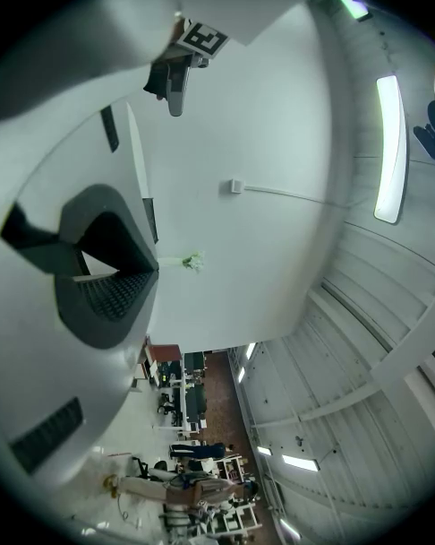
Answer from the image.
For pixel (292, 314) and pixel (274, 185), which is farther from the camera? Pixel (292, 314) is further away.
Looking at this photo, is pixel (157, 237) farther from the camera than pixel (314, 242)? no
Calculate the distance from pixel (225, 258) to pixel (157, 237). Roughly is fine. Approximately 22 inches.
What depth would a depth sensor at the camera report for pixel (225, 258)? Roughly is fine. Roughly 45 inches from the viewpoint.
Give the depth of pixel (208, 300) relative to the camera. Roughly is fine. Roughly 53 inches from the viewpoint.
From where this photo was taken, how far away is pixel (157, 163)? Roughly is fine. About 27 inches from the camera.
